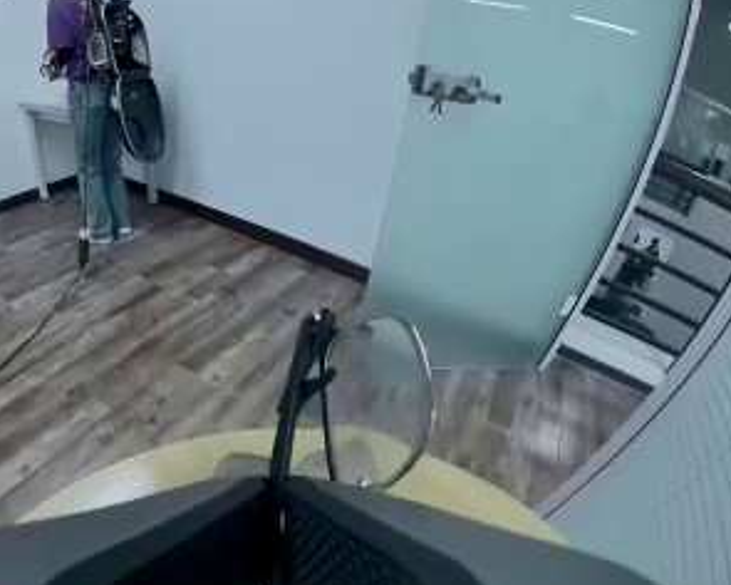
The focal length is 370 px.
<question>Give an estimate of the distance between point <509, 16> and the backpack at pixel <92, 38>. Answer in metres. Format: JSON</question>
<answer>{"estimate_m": 1.74}</answer>
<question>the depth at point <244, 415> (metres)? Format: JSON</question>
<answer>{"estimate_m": 1.18}</answer>
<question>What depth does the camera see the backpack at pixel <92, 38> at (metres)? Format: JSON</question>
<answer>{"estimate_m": 1.24}</answer>
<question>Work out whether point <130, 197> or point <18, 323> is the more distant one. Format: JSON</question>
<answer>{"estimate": "point <130, 197>"}</answer>
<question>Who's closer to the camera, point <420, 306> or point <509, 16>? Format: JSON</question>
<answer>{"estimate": "point <509, 16>"}</answer>
